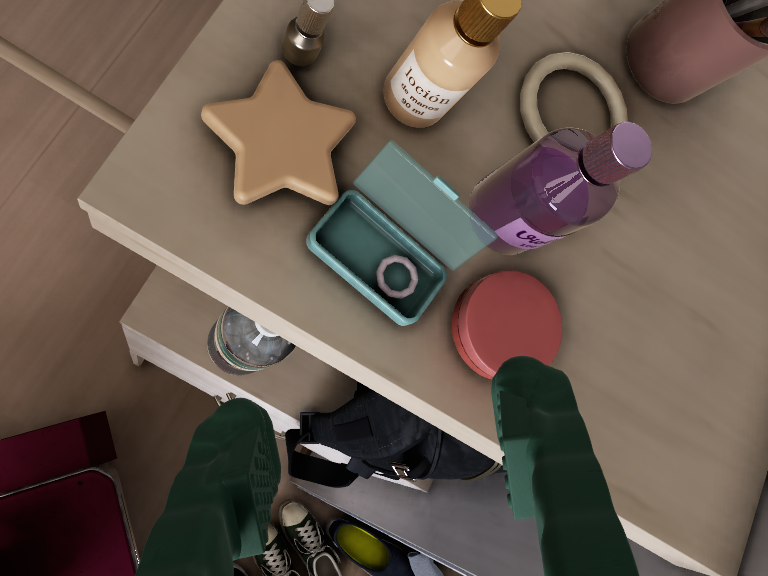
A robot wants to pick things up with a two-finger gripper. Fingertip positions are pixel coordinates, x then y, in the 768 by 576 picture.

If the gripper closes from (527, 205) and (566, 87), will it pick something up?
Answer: No

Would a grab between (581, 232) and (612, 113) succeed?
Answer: Yes

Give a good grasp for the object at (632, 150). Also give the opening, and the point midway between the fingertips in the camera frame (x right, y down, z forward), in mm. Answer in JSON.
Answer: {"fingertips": [[569, 127], [612, 207]], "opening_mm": 46, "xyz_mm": [105, -61, 340]}

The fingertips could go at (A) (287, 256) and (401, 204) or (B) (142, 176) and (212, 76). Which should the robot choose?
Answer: A

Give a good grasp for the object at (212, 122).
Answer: [[286, 257], [349, 169]]

